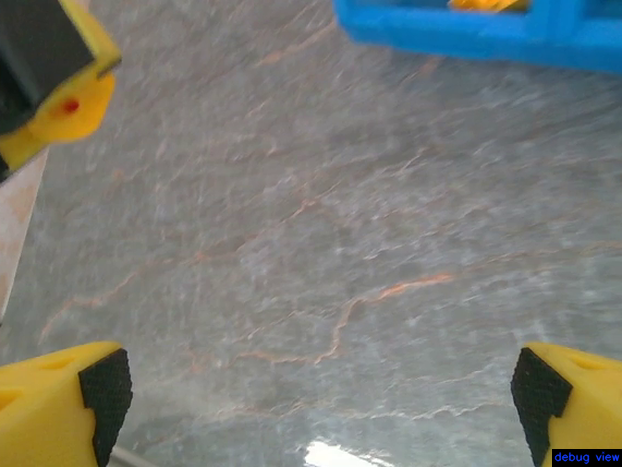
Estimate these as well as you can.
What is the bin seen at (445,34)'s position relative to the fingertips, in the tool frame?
right: 8.6cm, up: 4.8cm, forward: 24.2cm
